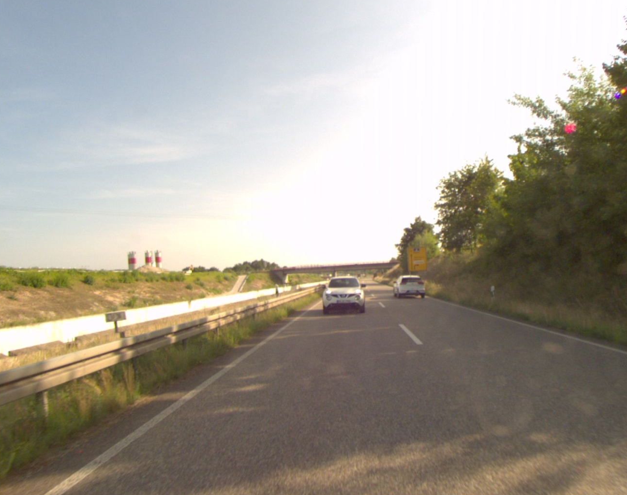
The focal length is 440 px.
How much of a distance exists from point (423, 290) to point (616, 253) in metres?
12.3

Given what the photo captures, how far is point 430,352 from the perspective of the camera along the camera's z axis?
9.02 meters

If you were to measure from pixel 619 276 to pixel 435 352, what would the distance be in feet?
36.3

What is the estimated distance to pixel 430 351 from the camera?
9094 mm

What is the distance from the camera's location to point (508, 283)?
2617 centimetres

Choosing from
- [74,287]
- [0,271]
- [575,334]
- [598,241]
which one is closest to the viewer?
[575,334]

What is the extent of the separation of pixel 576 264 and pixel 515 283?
586cm

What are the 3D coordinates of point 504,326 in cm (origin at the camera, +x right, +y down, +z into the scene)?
(591, 242, 1283)

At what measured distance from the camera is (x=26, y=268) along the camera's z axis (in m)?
76.6

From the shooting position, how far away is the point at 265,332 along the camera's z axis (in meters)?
13.6

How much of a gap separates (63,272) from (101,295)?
264 inches

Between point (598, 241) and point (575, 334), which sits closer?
point (575, 334)

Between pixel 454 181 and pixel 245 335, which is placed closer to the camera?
pixel 245 335

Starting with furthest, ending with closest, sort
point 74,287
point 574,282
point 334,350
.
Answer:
point 74,287, point 574,282, point 334,350

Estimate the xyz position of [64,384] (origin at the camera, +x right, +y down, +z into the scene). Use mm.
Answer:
(-2770, 1556, 5151)

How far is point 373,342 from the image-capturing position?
10.7 metres

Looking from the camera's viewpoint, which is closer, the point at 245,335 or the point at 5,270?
the point at 245,335

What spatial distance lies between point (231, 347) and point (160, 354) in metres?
2.85

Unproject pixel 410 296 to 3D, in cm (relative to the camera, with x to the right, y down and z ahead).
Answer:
(613, 307, 2654)

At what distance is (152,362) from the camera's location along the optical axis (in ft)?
22.8

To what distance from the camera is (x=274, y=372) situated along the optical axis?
25.4ft

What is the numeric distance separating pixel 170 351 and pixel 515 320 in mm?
11415

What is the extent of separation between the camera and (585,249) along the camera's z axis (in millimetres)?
16805
